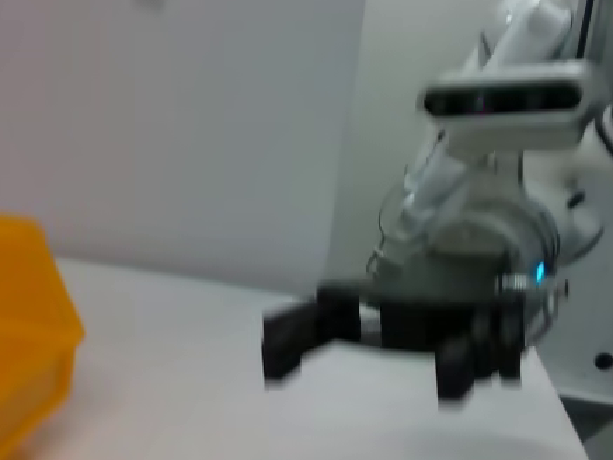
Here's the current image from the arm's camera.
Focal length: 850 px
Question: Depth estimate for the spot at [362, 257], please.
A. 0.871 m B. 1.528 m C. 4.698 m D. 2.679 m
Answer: D.

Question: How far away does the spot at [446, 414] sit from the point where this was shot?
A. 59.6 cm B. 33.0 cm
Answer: A.

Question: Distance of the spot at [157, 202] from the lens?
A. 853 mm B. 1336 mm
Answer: A.

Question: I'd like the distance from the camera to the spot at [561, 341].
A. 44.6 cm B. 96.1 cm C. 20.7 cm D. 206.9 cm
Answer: D.

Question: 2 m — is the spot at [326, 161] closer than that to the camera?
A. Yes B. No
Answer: A.

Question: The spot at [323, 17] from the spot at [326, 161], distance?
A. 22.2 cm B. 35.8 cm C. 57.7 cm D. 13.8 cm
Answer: D.

